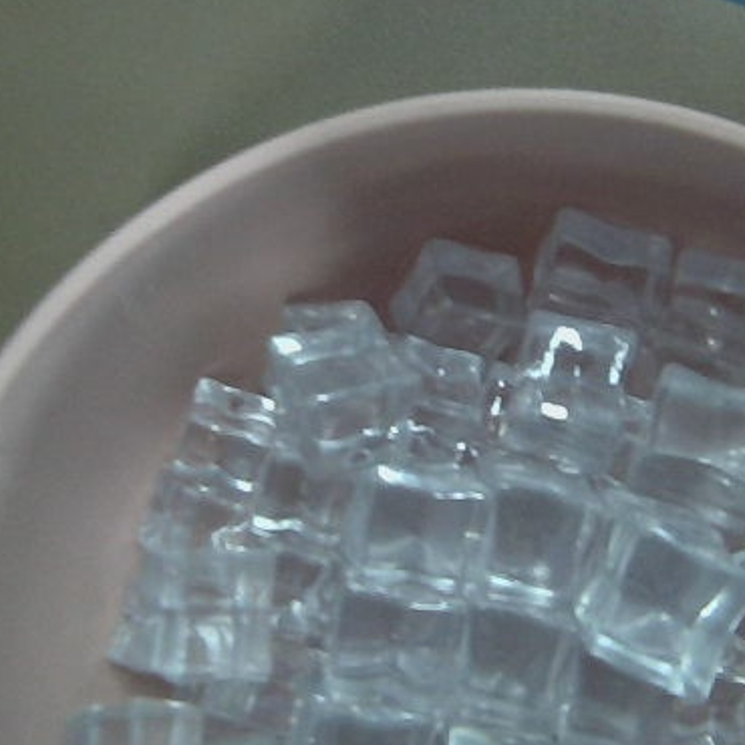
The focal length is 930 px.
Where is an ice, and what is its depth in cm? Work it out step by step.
Pixel: (458, 301)
Endpoints: (447, 344), (474, 247)
Size in the image = √((474 - 447)² + (344 - 247)²) = 101 px
Real size ≈ 2.1 cm
Depth = focal length × real size / size in the image = 930 × 2.1 / 101 = 19.3 cm
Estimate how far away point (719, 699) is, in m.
0.190
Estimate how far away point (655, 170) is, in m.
0.160
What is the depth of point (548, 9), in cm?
24.3
